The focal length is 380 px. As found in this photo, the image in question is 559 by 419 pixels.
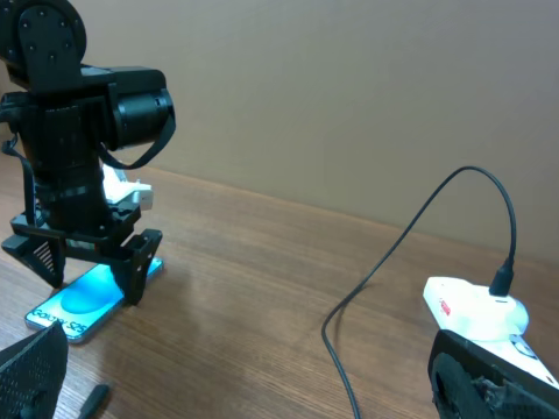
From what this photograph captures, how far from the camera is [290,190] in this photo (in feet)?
2.207

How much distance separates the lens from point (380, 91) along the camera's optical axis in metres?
0.559

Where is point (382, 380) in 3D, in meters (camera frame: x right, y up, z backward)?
(0.088, -0.147, -0.332)

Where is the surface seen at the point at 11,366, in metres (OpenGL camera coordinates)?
(-0.052, -0.031, -0.069)

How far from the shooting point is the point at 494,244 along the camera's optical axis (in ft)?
1.901

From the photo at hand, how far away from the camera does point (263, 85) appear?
0.623m

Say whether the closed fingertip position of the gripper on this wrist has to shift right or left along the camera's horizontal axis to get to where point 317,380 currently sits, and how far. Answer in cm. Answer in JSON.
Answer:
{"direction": "right", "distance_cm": 3.9}

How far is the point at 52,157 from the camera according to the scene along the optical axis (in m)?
0.276

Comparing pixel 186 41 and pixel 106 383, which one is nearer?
pixel 106 383

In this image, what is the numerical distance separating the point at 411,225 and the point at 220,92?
0.385m

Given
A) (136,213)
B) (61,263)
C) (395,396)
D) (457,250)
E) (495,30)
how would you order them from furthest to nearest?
(457,250) > (495,30) > (61,263) > (136,213) > (395,396)

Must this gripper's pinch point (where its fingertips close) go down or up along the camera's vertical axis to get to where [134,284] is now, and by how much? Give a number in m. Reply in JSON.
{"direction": "down", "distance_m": 0.036}

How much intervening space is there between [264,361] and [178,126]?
0.514 metres

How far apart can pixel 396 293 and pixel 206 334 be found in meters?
0.226

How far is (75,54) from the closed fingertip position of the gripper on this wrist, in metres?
0.254

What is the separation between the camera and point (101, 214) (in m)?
0.323

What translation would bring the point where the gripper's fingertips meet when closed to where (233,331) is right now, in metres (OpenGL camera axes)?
(-0.037, -0.084, -0.270)

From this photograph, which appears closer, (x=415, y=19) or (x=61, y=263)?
(x=61, y=263)

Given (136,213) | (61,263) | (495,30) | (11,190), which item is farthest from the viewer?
(11,190)

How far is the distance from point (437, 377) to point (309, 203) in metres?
0.574

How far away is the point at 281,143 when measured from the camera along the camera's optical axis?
0.648 meters

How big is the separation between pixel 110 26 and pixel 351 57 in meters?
0.466

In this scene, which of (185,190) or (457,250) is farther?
(185,190)

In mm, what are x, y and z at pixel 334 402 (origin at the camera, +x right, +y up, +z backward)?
(44, -154, -306)

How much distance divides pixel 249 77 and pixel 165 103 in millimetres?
331

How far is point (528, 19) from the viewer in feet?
1.542

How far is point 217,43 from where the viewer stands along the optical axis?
0.627m
